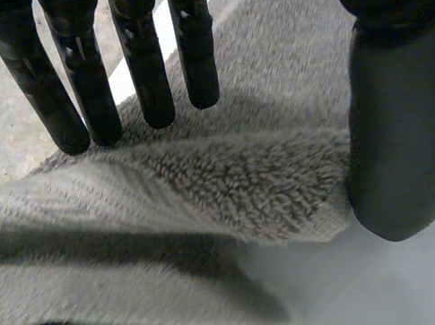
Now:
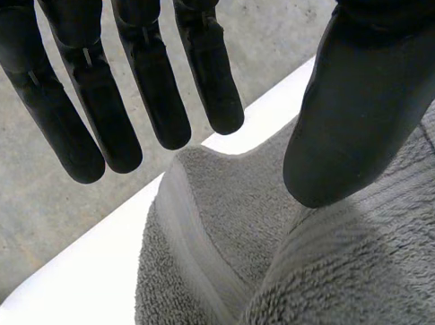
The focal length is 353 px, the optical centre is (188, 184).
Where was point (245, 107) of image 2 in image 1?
hidden
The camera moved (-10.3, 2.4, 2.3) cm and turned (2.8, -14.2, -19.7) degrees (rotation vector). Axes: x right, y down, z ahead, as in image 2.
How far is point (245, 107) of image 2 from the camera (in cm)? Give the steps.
Match in image 1: hidden, so can't triangulate
Depth ≈ 67.9 cm
